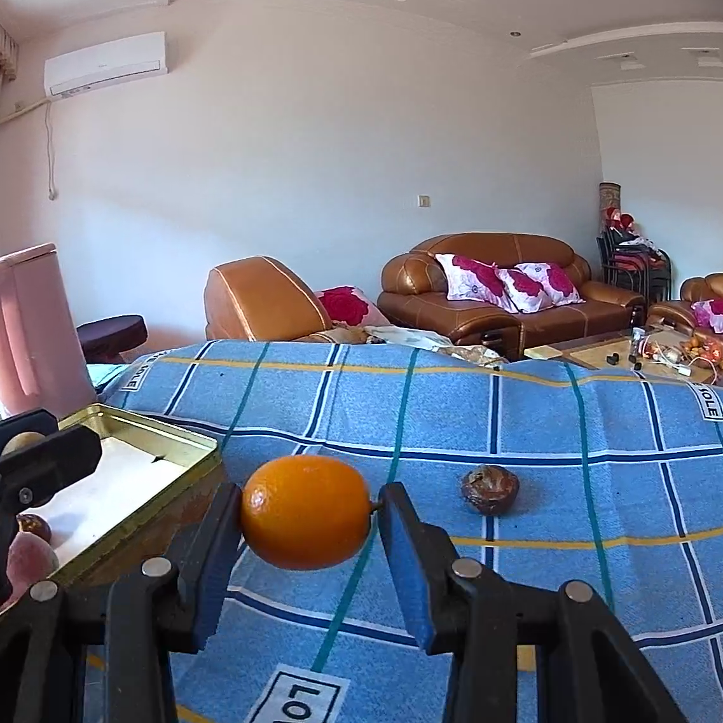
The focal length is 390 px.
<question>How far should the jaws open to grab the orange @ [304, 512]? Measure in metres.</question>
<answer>Around 0.038 m across.</answer>
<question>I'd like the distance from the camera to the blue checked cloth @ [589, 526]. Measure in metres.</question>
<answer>That's 0.205 m.</answer>
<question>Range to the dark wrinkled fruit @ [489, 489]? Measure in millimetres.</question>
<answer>Roughly 238 mm.</answer>
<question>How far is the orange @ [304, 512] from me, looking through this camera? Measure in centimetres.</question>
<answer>Approximately 10.1 cm.</answer>
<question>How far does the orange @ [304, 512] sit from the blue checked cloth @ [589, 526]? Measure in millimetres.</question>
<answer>Roughly 228 mm.</answer>
